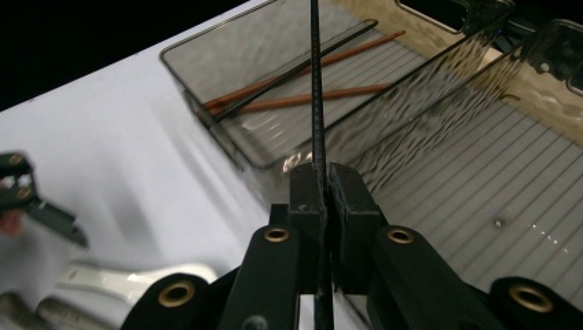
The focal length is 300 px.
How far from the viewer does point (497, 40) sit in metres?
0.266

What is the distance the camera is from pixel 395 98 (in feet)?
0.705

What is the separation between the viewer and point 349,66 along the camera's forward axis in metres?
0.327

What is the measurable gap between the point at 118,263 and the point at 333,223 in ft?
0.707

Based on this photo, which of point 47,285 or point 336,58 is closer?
point 47,285

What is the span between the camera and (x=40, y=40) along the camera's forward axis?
355 millimetres

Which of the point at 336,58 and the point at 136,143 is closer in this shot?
the point at 136,143

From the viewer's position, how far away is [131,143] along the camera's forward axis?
29.6cm

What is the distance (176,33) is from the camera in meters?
0.414

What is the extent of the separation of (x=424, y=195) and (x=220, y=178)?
0.170 m

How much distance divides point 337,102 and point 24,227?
300 mm

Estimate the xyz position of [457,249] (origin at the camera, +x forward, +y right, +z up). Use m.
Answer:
(0.211, 0.118, -0.060)

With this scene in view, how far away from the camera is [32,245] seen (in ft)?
0.797

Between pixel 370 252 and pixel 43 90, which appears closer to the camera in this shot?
pixel 370 252

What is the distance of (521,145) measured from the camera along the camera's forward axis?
25.5 cm

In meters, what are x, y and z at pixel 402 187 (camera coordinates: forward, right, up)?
(0.242, 0.090, -0.018)

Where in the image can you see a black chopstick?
[314,83]

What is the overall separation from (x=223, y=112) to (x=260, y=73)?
0.068 metres
